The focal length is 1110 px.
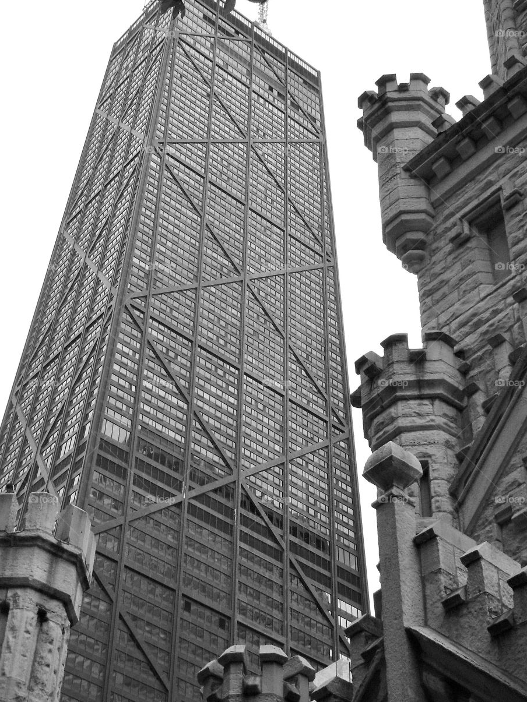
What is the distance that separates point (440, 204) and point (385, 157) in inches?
56.6

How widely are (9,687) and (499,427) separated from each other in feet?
19.4

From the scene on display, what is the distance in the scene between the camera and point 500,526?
948 centimetres

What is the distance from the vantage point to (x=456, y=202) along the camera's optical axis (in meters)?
14.3

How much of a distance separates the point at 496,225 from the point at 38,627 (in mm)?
7257

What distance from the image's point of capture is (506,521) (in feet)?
31.0

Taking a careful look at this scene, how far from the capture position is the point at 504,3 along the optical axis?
19.7 meters

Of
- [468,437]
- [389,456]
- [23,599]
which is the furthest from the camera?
[23,599]

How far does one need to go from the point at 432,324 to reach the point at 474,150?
9.73 feet

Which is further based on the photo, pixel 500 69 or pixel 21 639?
pixel 500 69

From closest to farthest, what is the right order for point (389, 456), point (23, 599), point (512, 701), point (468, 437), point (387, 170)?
point (512, 701) → point (389, 456) → point (468, 437) → point (23, 599) → point (387, 170)

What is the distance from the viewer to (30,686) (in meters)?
12.1

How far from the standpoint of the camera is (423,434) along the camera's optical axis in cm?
1058

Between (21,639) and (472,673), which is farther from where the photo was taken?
(21,639)

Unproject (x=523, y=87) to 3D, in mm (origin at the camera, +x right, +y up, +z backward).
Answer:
(3289, 3337, -14075)

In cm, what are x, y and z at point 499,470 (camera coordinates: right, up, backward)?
(209, -106, -987)

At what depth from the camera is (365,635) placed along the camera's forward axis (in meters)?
9.10

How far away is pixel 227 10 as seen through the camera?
9.82 metres

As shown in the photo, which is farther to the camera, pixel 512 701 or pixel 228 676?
pixel 228 676

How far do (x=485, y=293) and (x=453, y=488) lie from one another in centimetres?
313

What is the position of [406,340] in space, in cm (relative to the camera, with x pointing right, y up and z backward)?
(143, 11, -1117)

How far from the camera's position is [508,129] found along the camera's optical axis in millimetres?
14279

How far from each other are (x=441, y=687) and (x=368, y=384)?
12.7 ft
